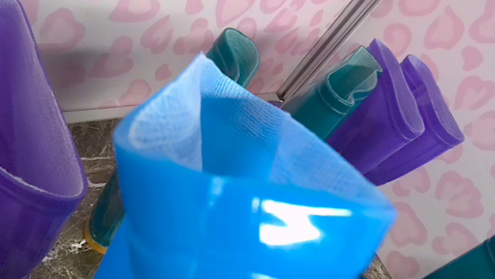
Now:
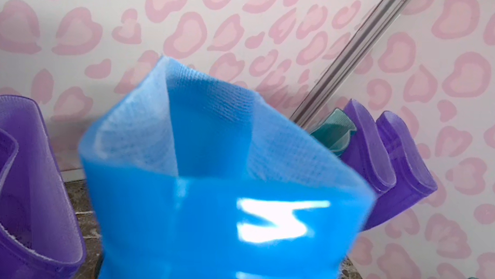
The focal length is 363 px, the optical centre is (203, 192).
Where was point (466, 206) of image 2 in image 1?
[483, 162]
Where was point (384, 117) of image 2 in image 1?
[408, 61]
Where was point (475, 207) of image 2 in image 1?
[492, 164]
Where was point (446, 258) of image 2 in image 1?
[456, 217]
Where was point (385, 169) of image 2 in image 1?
[413, 115]
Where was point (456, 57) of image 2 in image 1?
out of view
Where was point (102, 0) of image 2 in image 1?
out of view
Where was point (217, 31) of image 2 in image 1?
out of view
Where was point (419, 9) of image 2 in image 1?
out of view
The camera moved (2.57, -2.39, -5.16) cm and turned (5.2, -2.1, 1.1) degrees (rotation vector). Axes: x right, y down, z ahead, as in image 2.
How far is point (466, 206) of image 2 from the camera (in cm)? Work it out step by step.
Same point in image 1: (483, 162)
Lens distortion: small
Without the rotation = (483, 162) rotated by (-5.2, 2.1, -1.1) degrees = (503, 189)
Shift in x = 503 - 466 = 37 px
Pixels from centre = 503 - 203 = 300 px
Depth = (focal length · move right - pixels from centre · move ahead) / shift = (363 · 2.57 - 300 · (-5.16)) / 37 = (932.91 - (-1548)) / 37 = 2480.91 / 37 = 67.1 cm
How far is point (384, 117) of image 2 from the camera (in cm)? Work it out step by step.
Same point in image 1: (408, 61)
Lens distortion: small, but non-square pixels can throw off triangulation
Depth by eye ≈ 60.5 cm
